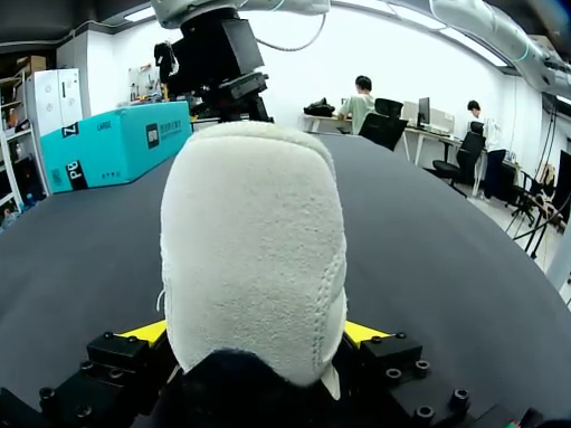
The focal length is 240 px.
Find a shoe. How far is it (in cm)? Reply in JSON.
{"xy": [253, 238], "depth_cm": 6.7}
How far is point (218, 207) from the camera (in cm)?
6.8
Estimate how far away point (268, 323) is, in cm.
6.7
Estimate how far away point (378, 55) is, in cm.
220.9
